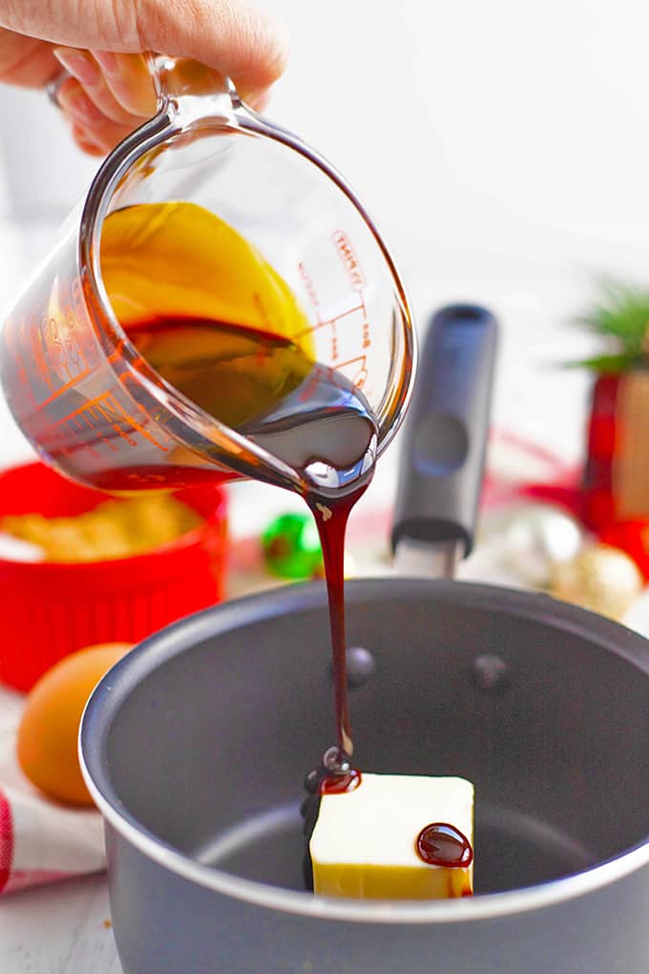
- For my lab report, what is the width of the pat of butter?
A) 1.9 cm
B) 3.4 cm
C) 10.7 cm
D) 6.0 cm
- B)
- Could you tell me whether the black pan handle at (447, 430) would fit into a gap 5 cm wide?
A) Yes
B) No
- A)
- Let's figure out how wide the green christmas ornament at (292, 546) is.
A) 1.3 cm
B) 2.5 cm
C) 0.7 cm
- B)
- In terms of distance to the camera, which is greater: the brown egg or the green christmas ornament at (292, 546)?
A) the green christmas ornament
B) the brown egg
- A)
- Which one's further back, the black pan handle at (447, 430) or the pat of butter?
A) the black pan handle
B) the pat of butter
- A)
